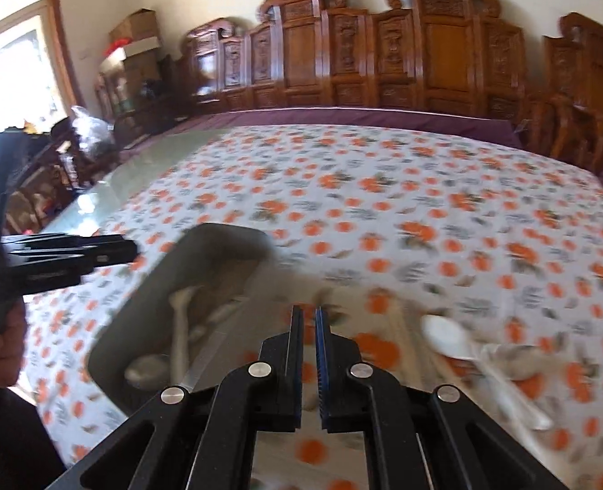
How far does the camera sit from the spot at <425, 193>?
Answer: The depth is 14.5 in.
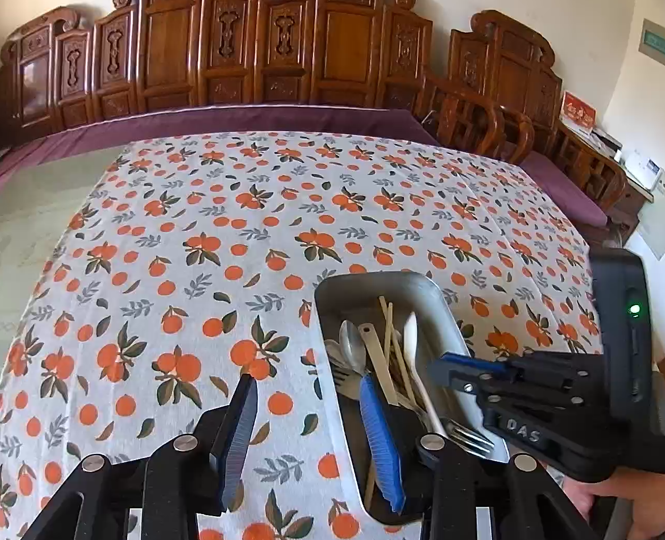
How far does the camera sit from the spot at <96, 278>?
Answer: The depth is 12.0 in.
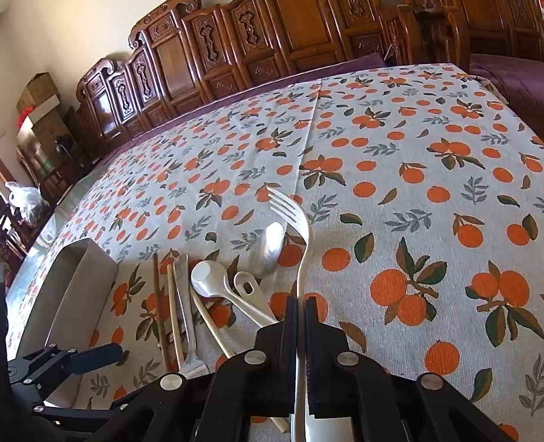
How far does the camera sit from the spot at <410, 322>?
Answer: The depth is 5.4 in.
